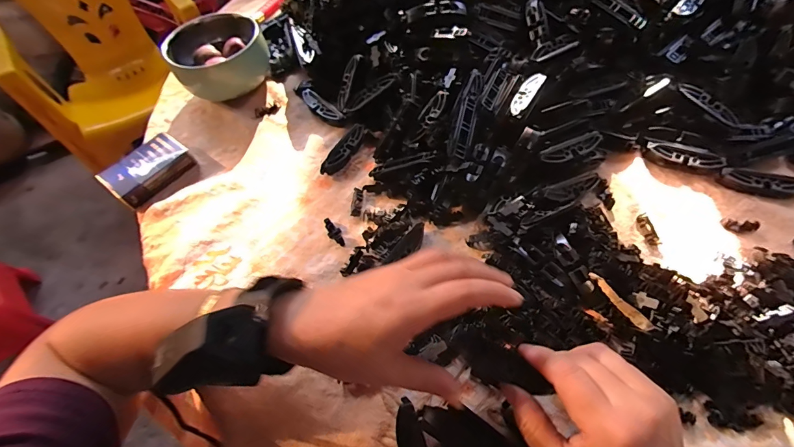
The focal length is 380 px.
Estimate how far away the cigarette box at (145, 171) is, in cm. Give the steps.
Edge pixels: (112, 195), (185, 146)
True size ≈ 10.2 cm
Size in the image = sqrt((185 - 112)^2 + (195 - 146)^2) = 88 px
Distance from the camera = focal length * true size / size in the image = 380 * 10.2 / 88 = 44.0 cm
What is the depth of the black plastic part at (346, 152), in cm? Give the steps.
Edge pixels: (364, 126), (325, 174)
True size ≈ 7.2 cm
Size in the image = sqrt((364 - 325)^2 + (174 - 126)^2) = 62 px
Distance from the camera = focal length * true size / size in the image = 380 * 7.2 / 62 = 44.1 cm
